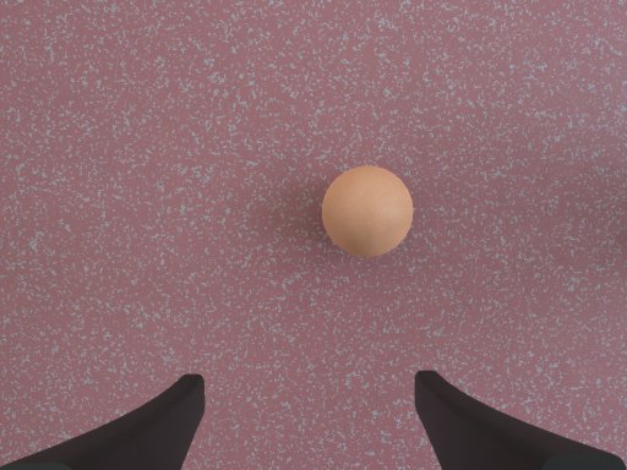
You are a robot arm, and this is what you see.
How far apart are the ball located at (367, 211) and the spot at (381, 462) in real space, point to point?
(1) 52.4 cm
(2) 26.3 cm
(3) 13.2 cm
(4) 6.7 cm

3

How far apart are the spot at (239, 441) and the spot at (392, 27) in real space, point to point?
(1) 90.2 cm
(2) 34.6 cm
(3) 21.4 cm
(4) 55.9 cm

3

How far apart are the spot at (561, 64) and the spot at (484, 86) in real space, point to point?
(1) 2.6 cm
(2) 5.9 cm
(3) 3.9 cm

3

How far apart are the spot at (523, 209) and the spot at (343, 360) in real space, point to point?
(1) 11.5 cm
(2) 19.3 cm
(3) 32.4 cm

1

